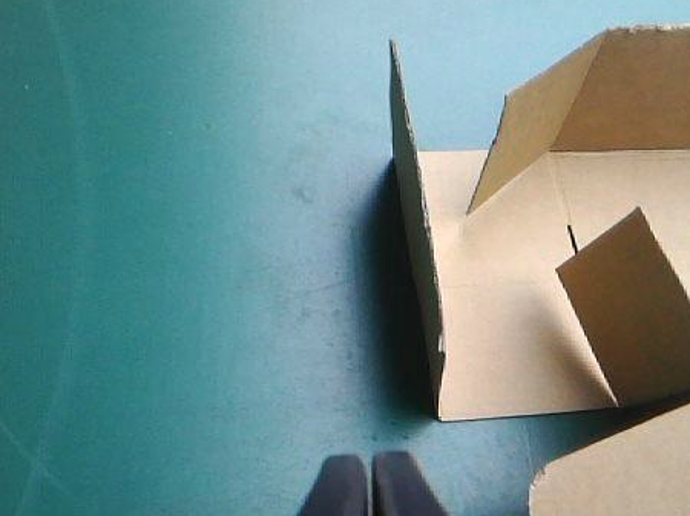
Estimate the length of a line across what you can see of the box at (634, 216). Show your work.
Real size ≈ 19.8 cm
Opposite edges: (621, 30), (647, 400)
Size in the image = √((647 - 621)² + (400 - 30)²) = 371 px
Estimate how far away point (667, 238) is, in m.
0.483
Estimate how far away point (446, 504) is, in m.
0.396
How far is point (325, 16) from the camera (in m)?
0.515
